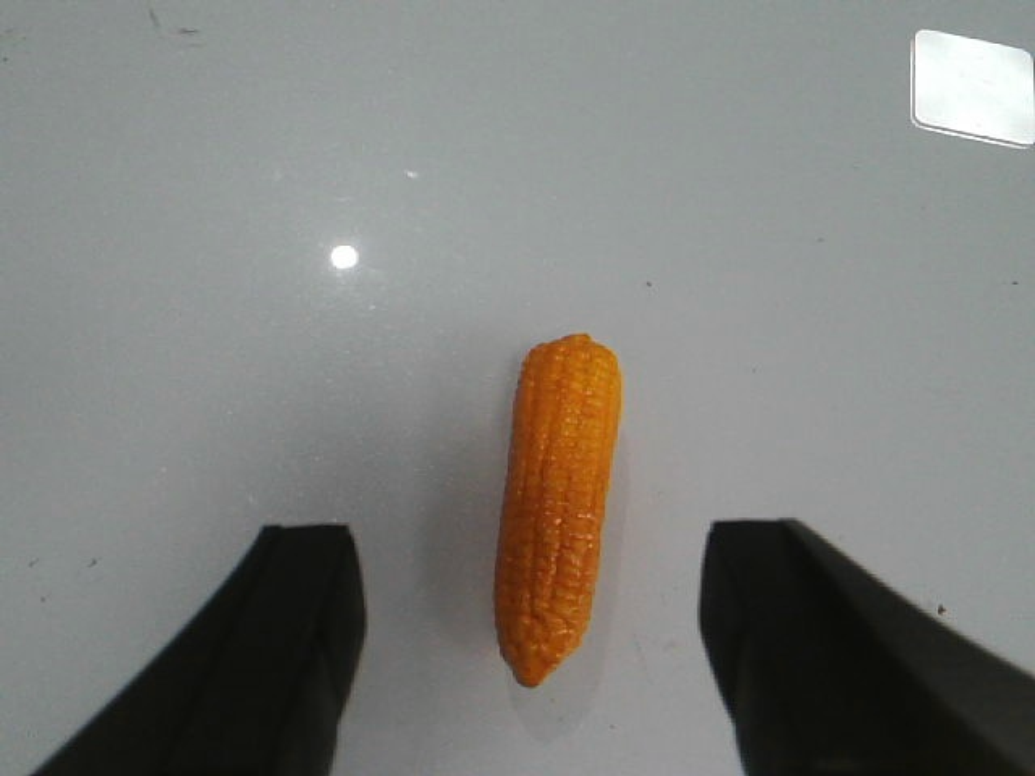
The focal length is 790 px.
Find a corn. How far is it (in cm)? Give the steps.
Position in the image: (570, 388)
Endpoints: (535, 683), (575, 335)
Apparent span = √((575 − 535)² + (683 − 335)²) = 350 px
Real span ≈ 13.5 cm
Depth = focal length × real span / apparent span = 790 × 13.5 / 350 = 30.5 cm
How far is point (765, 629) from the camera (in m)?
0.091
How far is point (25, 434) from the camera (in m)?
0.335
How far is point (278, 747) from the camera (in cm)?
7.4
